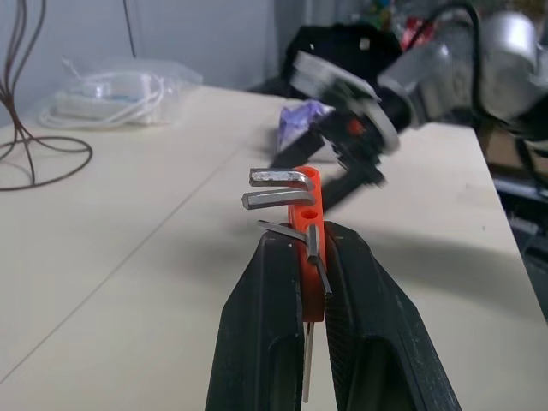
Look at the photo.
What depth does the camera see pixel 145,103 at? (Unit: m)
0.566
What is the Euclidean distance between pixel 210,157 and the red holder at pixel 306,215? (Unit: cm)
42.4
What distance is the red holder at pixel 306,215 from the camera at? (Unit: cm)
9.3
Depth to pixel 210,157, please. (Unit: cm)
49.7
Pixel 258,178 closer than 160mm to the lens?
yes
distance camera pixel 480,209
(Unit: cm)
43.5
